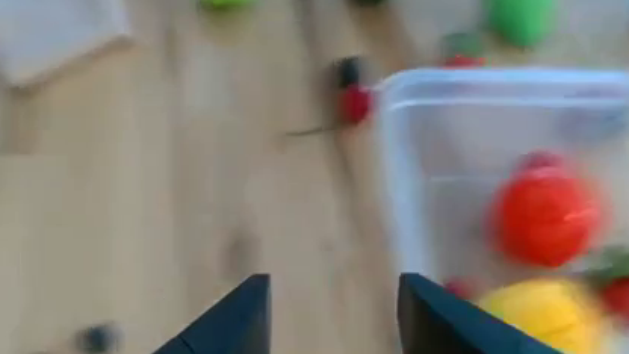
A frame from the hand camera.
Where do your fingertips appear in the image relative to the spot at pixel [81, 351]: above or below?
above

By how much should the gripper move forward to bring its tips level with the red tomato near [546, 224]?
0.141 meters

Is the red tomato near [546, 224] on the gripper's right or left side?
right

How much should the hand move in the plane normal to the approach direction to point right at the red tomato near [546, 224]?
right 0.121 meters and down 0.041 meters

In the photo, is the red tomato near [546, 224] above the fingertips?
yes

